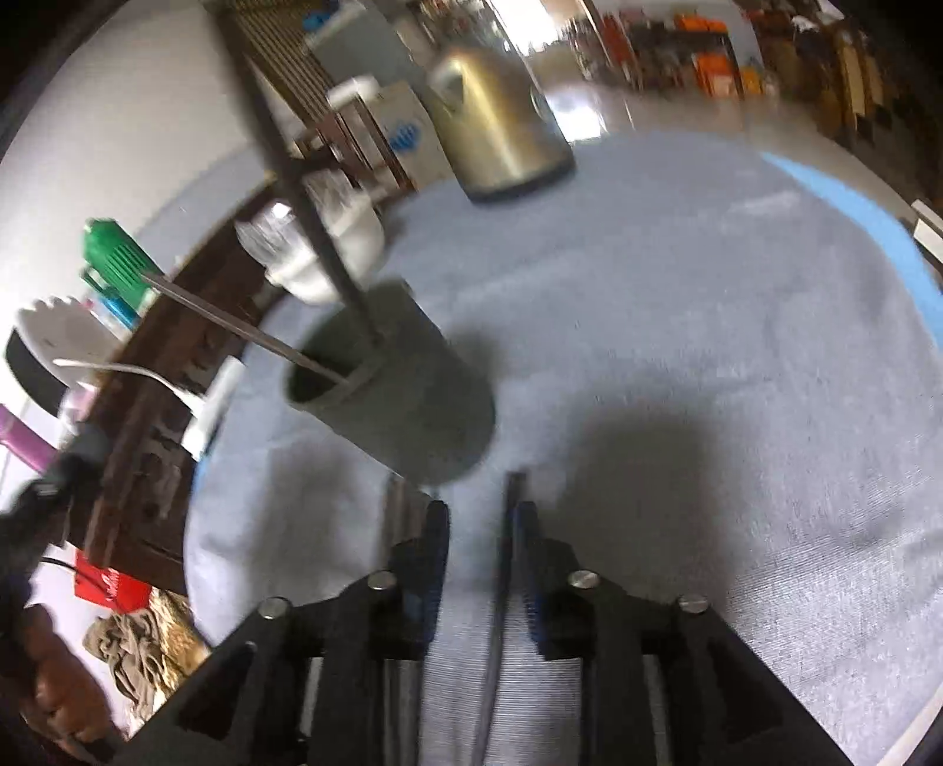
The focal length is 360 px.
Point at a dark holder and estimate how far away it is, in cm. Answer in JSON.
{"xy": [411, 402], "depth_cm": 15.7}
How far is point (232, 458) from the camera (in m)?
0.361
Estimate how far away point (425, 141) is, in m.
1.738
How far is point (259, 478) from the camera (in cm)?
31.1
